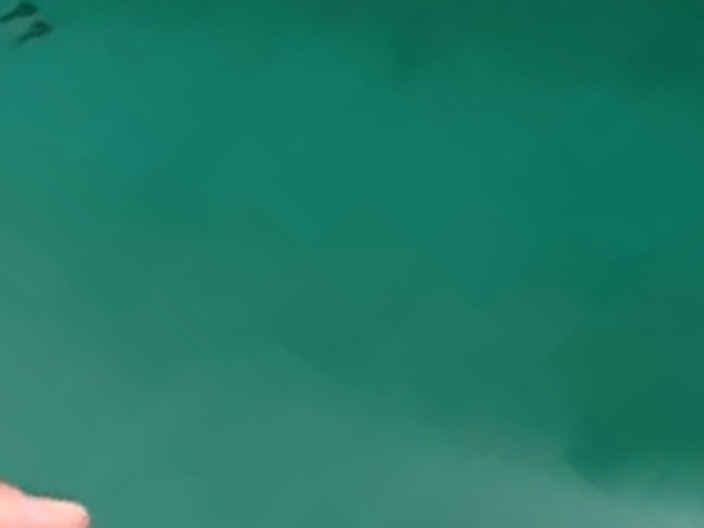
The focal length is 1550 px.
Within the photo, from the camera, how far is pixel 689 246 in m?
0.559

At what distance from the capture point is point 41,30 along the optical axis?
1.918ft

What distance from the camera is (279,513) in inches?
19.67

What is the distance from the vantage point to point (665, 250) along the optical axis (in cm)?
55.8

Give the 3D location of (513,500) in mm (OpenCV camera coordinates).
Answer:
(52, 76, 513)

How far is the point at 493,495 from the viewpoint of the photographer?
0.513 metres

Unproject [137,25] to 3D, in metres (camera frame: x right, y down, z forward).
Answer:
(-0.083, -0.092, 0.591)

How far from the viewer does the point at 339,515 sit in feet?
1.648

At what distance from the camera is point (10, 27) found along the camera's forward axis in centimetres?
58.3

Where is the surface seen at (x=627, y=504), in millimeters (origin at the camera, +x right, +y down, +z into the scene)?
(88, 77, 513)

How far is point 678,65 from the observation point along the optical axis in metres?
0.587

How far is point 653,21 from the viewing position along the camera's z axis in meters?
0.598
